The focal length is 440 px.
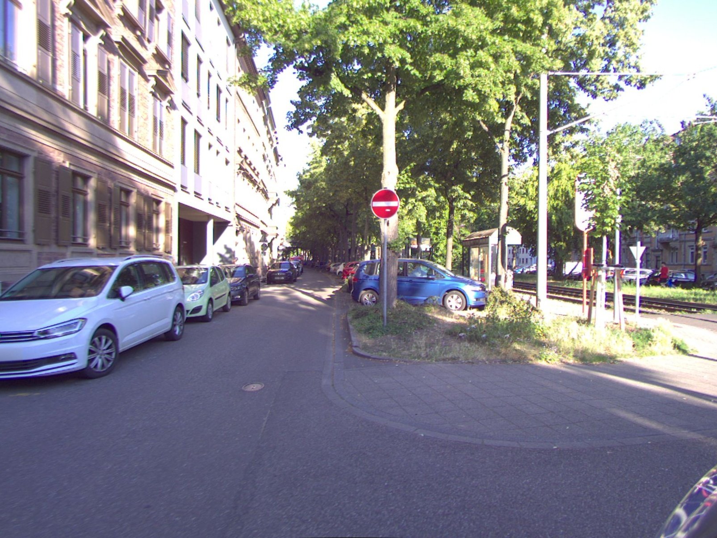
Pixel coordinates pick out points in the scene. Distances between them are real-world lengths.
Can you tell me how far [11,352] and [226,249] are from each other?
26.0 m

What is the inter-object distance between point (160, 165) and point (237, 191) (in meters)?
15.3

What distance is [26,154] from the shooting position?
1027cm

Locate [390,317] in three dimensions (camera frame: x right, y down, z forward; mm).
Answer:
(714, 1034, 9901)

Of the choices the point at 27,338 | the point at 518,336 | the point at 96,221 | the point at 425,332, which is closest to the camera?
the point at 27,338

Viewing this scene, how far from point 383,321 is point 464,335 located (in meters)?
1.96

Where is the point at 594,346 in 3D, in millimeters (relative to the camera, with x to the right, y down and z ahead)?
(4098, 1290, 7806)

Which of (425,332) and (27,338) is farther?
(425,332)

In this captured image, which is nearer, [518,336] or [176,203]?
[518,336]

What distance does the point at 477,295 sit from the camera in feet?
43.6

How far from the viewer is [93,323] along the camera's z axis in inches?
232

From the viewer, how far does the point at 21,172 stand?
10252 millimetres

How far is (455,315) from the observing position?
10.9 m

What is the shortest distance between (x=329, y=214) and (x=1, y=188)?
108ft

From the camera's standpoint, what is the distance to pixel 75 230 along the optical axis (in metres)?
12.5

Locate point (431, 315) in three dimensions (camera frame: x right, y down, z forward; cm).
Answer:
(165, 102, 1010)

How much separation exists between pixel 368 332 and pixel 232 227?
947 inches

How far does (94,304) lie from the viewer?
6.11 metres

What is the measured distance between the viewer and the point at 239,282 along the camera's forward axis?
51.1 feet

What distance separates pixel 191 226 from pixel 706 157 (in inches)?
1310

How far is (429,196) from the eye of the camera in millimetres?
20725

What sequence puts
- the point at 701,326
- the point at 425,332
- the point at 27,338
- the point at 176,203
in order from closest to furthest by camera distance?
the point at 27,338
the point at 425,332
the point at 701,326
the point at 176,203

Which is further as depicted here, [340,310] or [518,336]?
[340,310]
